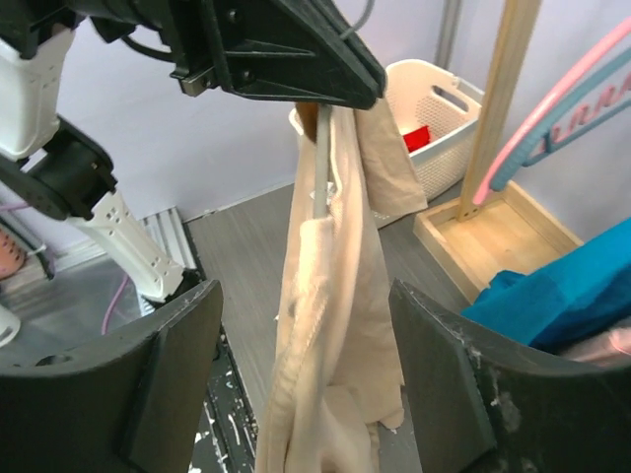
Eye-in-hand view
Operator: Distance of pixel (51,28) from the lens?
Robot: 27.6 cm
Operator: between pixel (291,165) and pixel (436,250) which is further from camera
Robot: pixel (291,165)
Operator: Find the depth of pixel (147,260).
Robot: 55.5 cm
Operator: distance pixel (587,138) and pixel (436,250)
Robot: 33.6 cm
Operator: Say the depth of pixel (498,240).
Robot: 79.6 cm
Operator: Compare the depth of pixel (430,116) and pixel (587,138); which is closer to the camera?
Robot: pixel (587,138)
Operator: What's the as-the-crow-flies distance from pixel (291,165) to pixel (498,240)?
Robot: 51.6 cm
